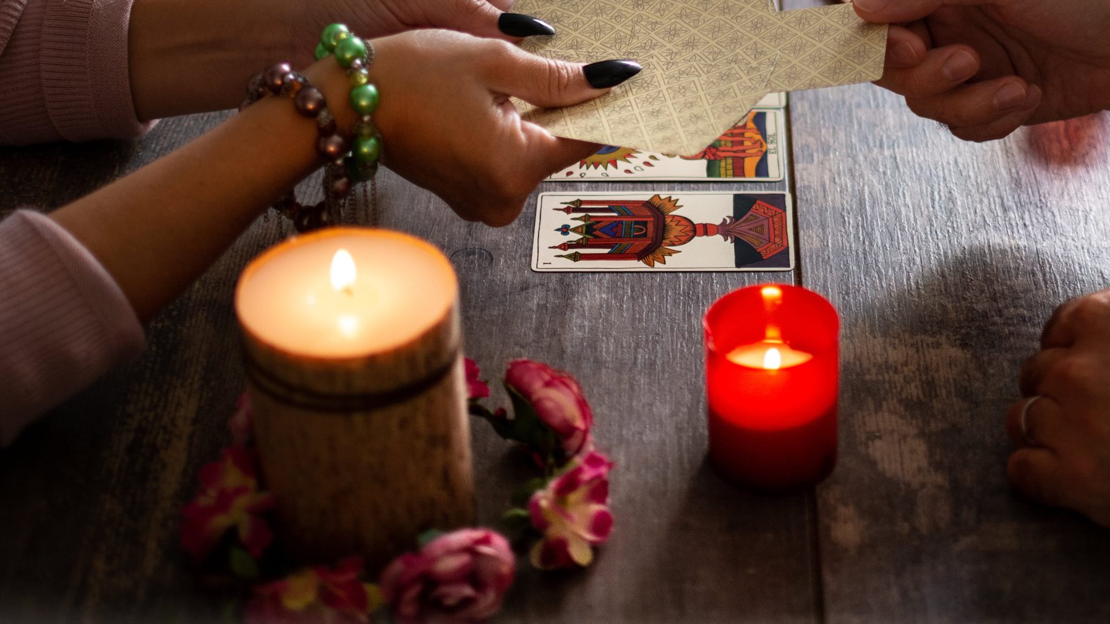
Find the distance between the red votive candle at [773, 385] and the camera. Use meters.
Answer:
About 0.769 meters.
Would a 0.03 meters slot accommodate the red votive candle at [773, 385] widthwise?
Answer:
Nope.
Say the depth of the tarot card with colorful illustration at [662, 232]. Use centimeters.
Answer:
About 91.8 centimeters.
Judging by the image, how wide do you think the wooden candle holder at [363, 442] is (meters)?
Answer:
About 0.077 meters.
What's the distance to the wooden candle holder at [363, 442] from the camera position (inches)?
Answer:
About 28.1 inches.
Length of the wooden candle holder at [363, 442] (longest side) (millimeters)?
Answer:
About 114 millimeters.
